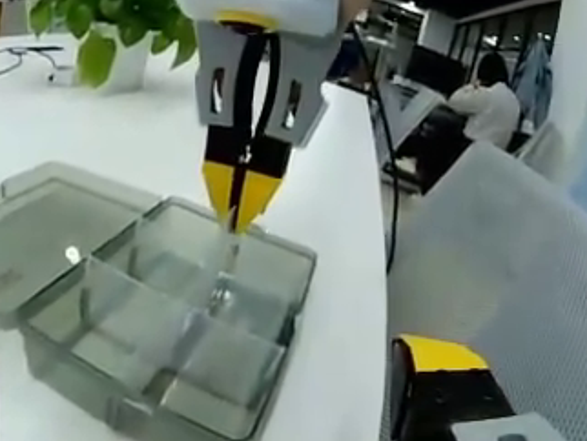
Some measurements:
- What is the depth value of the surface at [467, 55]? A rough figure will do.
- Around 484 cm.
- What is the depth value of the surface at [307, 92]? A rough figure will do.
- Around 20 cm.
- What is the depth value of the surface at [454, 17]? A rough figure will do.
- Around 506 cm.
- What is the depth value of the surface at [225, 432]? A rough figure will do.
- Around 18 cm.
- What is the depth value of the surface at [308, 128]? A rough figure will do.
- Around 21 cm.
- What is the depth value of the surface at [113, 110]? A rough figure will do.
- Around 54 cm.
